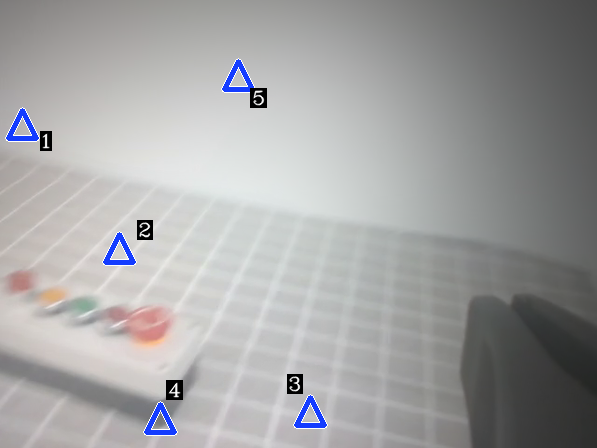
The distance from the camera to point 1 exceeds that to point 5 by 5 in.
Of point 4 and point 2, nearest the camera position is point 4.
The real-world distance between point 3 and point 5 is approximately 17 in.
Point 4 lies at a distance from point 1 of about 23 in.
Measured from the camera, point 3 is 20 in away.
